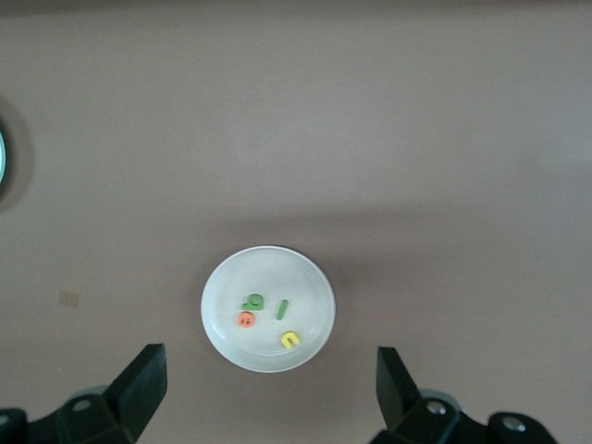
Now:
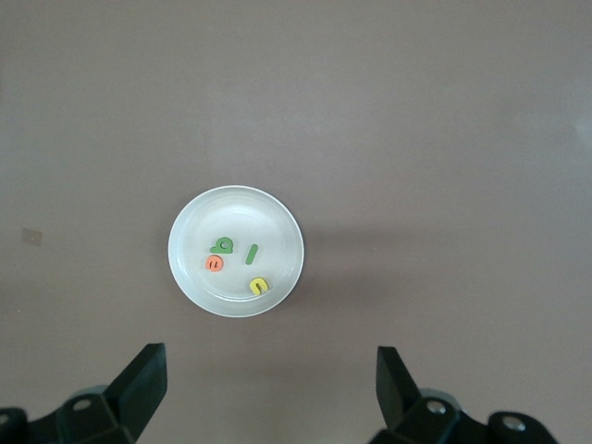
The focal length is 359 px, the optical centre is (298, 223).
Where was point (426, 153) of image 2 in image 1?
[452, 203]
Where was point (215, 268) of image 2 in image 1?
[246, 324]
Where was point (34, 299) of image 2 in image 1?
[73, 358]
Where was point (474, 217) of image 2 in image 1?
[503, 265]
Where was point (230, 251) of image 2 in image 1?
[261, 307]
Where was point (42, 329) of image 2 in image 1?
[81, 386]
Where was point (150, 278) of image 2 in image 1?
[183, 335]
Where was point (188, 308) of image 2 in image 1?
[221, 362]
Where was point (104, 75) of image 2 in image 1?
[132, 142]
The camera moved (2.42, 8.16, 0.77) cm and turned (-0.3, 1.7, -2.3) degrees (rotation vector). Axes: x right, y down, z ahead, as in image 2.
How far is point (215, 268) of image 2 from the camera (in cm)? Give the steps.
In image 1: (246, 324)
Lens distortion: small
With the camera's turn undone = (246, 324) rotated by (0.3, -1.7, 2.3) degrees = (231, 320)
Shift in y = 320 - 268 = 52 px
Pixels from centre = 320 - 223 = 97 px
Depth = (focal length × move down - pixels from centre × move ahead) / shift = (359 × 8.16 - 97 × 0.77) / 52 = (2929.44 - 74.69) / 52 = 2854.75 / 52 = 54.9 cm
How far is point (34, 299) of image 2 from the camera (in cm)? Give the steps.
In image 1: (73, 358)
Lens distortion: small
With the camera's turn undone = (73, 358) rotated by (0.3, -1.7, 2.3) degrees = (53, 349)
Shift in y = 349 - 299 = 50 px
Pixels from centre = 349 - 223 = 126 px
Depth = (focal length × move down - pixels from centre × move ahead) / shift = (359 × 8.16 - 126 × 0.77) / 50 = (2929.44 - 97.02) / 50 = 2832.42 / 50 = 56.6 cm
